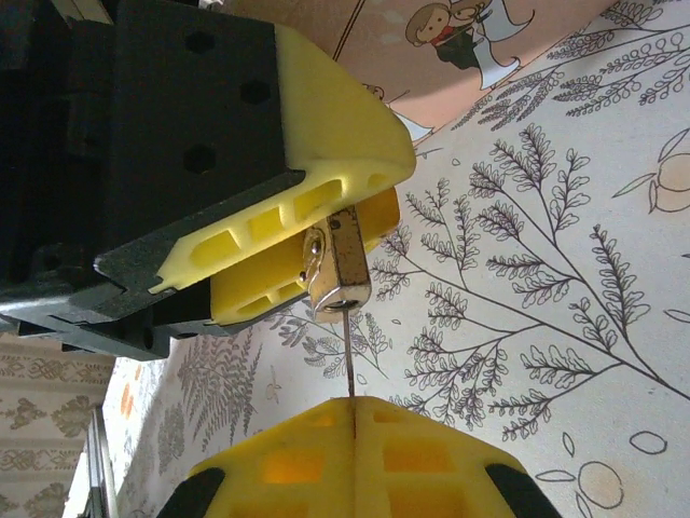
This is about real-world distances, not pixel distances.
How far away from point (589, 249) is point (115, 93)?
0.110m

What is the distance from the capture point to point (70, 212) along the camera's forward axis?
0.079 m

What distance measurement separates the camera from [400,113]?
151 millimetres

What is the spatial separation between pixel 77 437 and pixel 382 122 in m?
0.806

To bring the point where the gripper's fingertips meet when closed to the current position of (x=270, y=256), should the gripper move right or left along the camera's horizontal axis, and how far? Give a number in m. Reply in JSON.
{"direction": "left", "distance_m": 0.023}

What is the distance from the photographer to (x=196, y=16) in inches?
3.35

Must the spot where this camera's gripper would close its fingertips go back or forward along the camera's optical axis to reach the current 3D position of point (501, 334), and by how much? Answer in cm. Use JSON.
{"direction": "forward", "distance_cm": 2.4}

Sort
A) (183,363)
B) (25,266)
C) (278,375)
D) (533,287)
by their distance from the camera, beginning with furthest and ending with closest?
(183,363) > (278,375) > (533,287) > (25,266)

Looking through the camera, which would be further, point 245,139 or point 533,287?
point 533,287

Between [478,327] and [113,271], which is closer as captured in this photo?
[113,271]

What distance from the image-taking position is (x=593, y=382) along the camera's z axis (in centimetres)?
9.5

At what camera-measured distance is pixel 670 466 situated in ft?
0.265

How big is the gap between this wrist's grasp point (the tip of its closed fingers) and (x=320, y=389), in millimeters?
92

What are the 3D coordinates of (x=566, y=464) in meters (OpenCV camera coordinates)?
(0.050, 0.047, 0.096)

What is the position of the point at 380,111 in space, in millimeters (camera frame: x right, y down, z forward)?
(7, -32, 92)

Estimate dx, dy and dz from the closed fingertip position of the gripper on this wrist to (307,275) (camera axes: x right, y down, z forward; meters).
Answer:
(-0.011, -0.031, 0.011)

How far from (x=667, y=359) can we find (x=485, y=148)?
8.1 cm

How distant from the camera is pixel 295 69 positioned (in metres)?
0.083

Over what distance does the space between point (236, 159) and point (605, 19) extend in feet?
0.361

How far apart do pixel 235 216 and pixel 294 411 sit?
0.459 feet

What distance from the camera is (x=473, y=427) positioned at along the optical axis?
0.384 ft

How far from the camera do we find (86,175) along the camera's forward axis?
0.265 ft

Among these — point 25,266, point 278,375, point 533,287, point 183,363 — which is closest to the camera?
point 25,266

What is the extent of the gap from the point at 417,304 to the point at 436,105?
70 mm

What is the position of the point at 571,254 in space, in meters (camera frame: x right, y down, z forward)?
(0.057, -0.001, 0.107)

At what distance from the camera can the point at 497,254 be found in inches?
4.92

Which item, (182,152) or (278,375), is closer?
(182,152)
